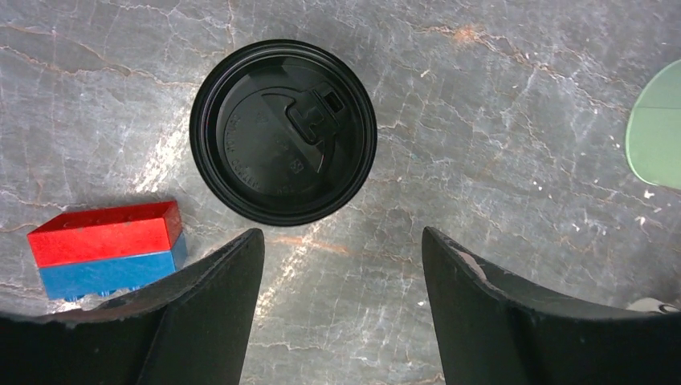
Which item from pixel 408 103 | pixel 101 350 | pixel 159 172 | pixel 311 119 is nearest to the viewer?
pixel 101 350

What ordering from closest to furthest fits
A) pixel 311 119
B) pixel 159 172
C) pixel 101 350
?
pixel 101 350 < pixel 311 119 < pixel 159 172

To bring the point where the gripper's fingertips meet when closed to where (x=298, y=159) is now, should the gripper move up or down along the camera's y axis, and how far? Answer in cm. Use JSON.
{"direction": "up", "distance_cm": 3.7}

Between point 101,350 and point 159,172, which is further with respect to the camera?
point 159,172

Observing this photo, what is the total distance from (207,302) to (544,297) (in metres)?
0.081

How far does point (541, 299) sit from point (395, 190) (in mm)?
173

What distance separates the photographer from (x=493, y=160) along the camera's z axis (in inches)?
10.19

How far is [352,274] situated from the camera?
25.7cm

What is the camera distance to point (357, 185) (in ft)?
0.621

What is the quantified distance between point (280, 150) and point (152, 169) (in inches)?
3.22

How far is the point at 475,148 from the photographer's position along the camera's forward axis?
253mm

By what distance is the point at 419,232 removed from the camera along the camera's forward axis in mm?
261

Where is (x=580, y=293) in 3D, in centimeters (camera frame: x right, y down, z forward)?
(21.8, 9.4, 32.1)

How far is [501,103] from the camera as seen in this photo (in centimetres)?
24.8

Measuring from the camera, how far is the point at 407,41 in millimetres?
220

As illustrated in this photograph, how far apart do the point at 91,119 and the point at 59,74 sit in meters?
0.026

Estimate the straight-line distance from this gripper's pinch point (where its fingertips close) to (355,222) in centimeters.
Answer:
9.7

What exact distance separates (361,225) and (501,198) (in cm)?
11.4

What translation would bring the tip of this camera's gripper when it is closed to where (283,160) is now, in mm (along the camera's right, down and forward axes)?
(-32, -36, 39)

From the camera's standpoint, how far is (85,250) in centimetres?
17.8

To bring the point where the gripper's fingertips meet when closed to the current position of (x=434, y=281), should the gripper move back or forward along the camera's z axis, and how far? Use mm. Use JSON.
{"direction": "back", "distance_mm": 24}

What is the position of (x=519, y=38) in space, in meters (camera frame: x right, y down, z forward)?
(0.120, -0.107, 0.238)

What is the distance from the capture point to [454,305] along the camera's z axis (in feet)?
0.339

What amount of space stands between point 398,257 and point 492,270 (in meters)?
0.168

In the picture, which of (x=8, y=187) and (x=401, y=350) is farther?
(x=401, y=350)

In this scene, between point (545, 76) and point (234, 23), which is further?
point (545, 76)

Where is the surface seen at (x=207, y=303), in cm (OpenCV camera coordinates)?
(-3.5, 2.8, 8.8)
